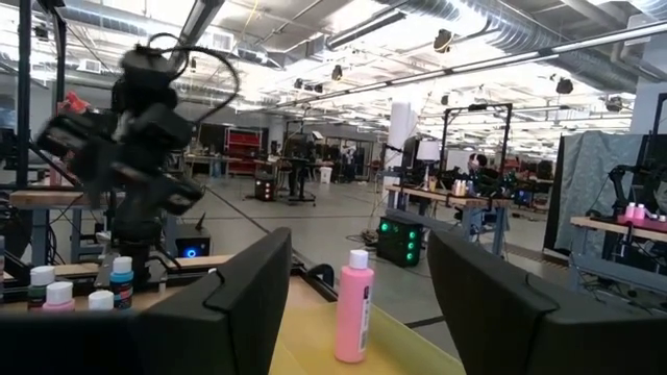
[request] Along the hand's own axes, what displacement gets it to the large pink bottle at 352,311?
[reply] 1.9 cm right, then 28.8 cm down, then 29.7 cm forward
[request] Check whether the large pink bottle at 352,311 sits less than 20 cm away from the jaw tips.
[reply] no
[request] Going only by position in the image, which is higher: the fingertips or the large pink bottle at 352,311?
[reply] the fingertips
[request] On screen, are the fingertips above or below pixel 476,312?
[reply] above
